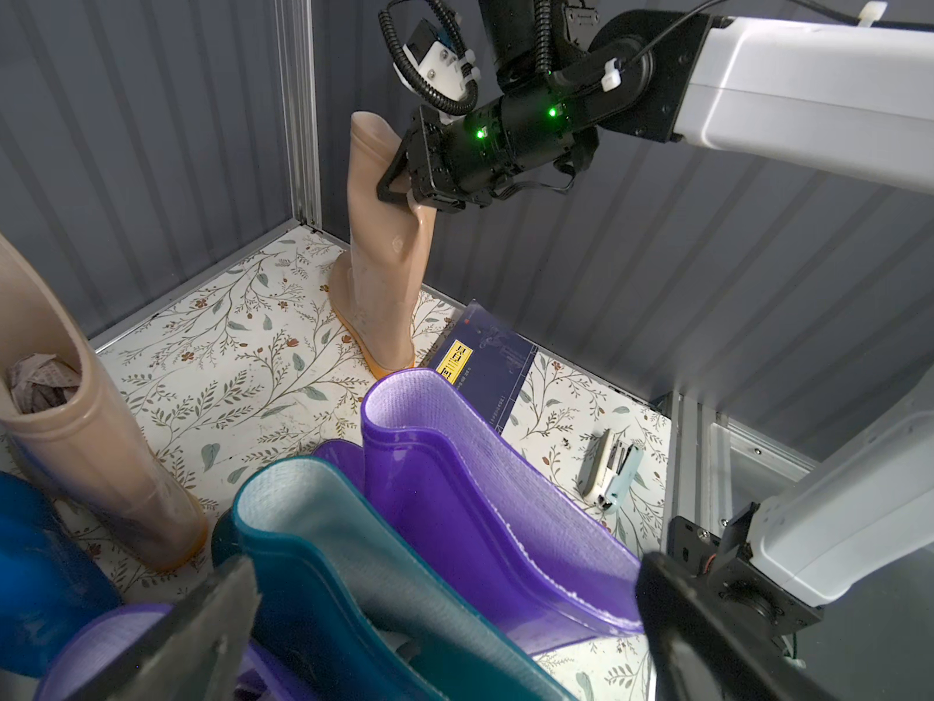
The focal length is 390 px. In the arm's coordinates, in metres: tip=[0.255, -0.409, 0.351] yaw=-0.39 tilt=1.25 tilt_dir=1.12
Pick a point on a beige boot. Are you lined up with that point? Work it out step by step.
Beige boot: at (1, 317)
Spot straight below the gripper: below the picture
Error right in the picture ≈ -0.226 m
Error up in the picture ≈ 0.130 m
Picture right, in the arm's axes = (cos(yaw), sin(yaw)) = (cos(-0.39), sin(-0.39)) = (0.925, -0.380)
Picture up, in the arm's axes = (-sin(yaw), cos(yaw)) = (0.380, 0.925)
Move = error right × picture right + error up × picture up = -0.226 × (0.925, -0.380) + 0.130 × (0.380, 0.925) = (-0.160, 0.206) m
Target = tip + move = (0.255, -0.409) + (-0.160, 0.206) = (0.095, -0.203) m
Length of the move = √((-0.160)² + 0.206²) = 0.261 m
Lined up (within 0.02 m)? 0.261 ≥ 0.02, so no
